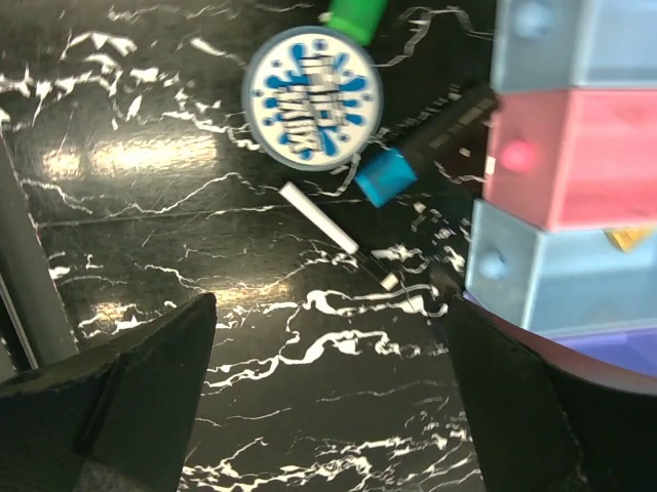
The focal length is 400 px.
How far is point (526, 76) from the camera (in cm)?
23.0
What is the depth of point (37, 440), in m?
0.061
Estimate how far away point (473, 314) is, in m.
0.120
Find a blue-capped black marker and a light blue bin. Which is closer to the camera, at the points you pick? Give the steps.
Blue-capped black marker: pixel (400, 166), depth ≈ 26.0 cm
Light blue bin: pixel (555, 45), depth ≈ 20.3 cm
Depths: 20.3 < 26.0
Answer: light blue bin
